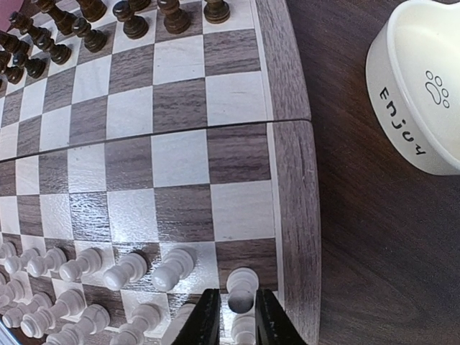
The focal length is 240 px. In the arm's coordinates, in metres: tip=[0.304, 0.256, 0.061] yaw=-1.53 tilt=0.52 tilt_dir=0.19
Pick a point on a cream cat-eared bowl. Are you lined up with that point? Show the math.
Cream cat-eared bowl: at (412, 66)
Spot straight below the gripper: (237, 301)
Offset right in the picture ≈ 0.126 m
Offset up in the picture ≈ 0.129 m
Picture right, in the arm's axes = (cos(yaw), sin(yaw)) = (cos(-1.53), sin(-1.53)) = (0.041, -0.999)
Picture up, in the arm's axes = (-sin(yaw), cos(yaw)) = (0.999, 0.041)
Move = offset right × picture right + offset up × picture up = 0.126 × (0.041, -0.999) + 0.129 × (0.999, 0.041) = (0.134, -0.121) m
Goal = tip + move = (0.304, 0.256) + (0.134, -0.121) = (0.438, 0.135) m
Length of the move = √(0.134² + (-0.121)²) = 0.181 m
Lined up (within 0.02 m)? 0.181 ≥ 0.02, so no
